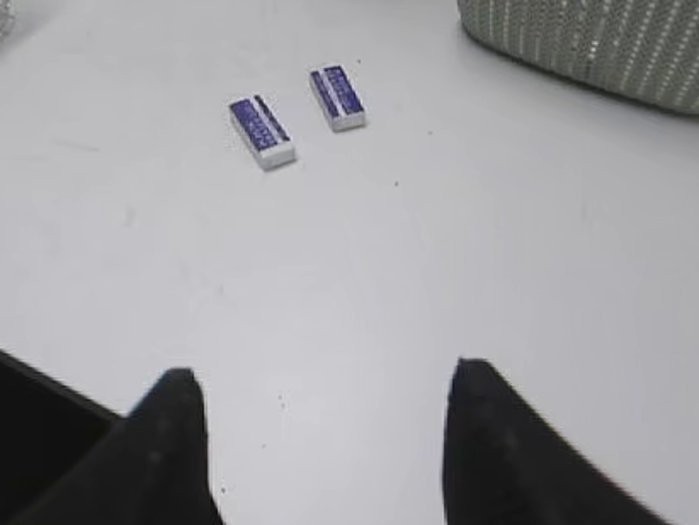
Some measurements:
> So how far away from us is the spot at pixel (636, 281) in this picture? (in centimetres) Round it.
41 cm
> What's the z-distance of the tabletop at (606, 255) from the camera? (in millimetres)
419 mm
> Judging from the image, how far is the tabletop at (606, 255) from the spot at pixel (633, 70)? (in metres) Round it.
0.12 m
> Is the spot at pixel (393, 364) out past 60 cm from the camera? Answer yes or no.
no
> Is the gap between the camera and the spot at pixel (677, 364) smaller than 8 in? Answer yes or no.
no
